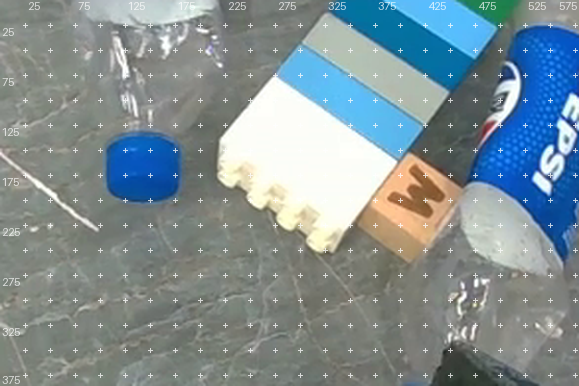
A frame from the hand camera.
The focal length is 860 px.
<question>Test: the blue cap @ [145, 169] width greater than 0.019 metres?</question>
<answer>yes</answer>
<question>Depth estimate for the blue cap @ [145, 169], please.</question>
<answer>0.336 metres</answer>
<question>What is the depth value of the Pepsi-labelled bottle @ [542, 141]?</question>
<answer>0.320 metres</answer>
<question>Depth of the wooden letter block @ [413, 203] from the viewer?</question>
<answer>0.347 metres</answer>
